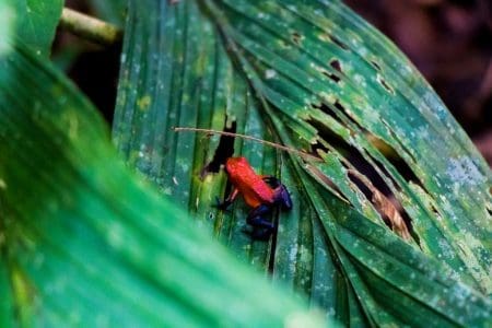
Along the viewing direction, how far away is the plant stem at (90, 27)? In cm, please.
40.0
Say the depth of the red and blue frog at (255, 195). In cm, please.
32.8
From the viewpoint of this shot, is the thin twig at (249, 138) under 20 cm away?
nope
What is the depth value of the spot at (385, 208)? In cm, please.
33.6
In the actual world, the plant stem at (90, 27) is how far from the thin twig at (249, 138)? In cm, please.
8.6
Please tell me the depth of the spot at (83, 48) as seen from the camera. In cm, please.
51.0
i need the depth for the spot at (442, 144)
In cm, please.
35.7
